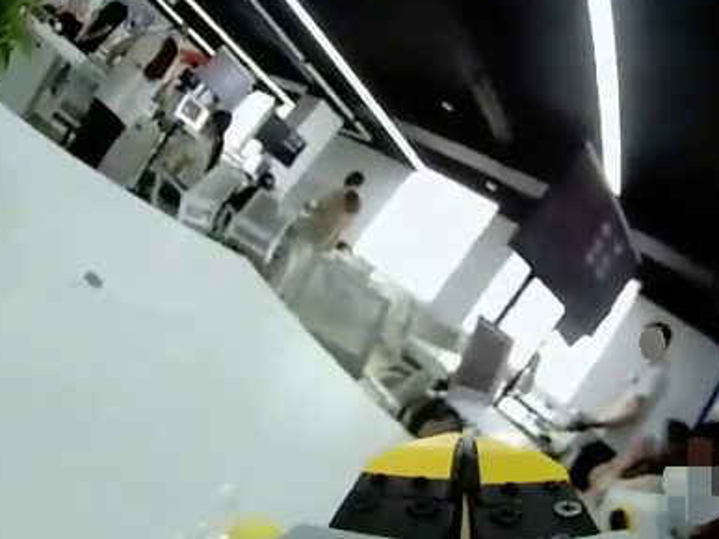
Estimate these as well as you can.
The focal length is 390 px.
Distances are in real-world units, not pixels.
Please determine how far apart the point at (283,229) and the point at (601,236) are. 2.92 meters
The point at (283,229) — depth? 3.53 meters
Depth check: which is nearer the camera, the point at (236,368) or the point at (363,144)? The point at (236,368)
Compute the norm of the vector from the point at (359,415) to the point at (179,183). 2.44 meters
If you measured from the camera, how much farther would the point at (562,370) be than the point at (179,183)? 1.34 meters
